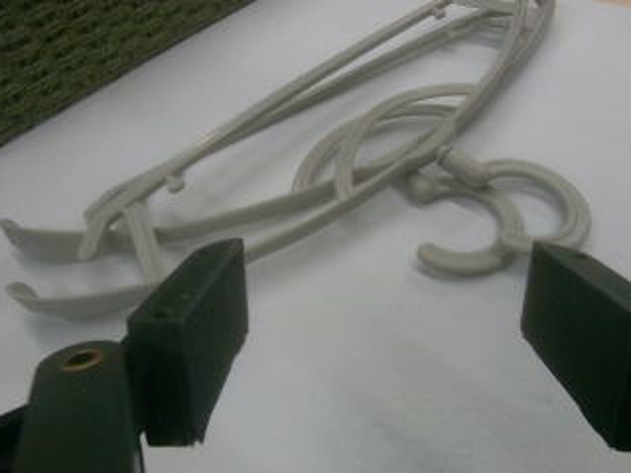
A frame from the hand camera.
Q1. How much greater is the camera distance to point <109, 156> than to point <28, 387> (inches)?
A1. Approximately 4.2 inches.

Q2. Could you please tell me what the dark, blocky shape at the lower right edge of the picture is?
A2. A gripper finger

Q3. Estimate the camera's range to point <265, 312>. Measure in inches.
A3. Approximately 8.3 inches.

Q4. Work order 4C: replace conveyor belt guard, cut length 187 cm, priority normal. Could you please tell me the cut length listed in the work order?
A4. The cut length listed is 187 cm.

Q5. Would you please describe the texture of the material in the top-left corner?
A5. It has a coarse, woven-looking texture.

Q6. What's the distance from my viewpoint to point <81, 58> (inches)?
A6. Approximately 14.1 inches.

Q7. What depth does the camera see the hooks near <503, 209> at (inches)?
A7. Approximately 8.5 inches.

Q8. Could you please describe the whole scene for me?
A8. Two grey plastic clothes hangers lie one over the other on a white surface, with their curved hooks toward the right. Dark gripper fingers reach in from the lower left and lower right. A green, coarsely textured material fills the top-left corner.

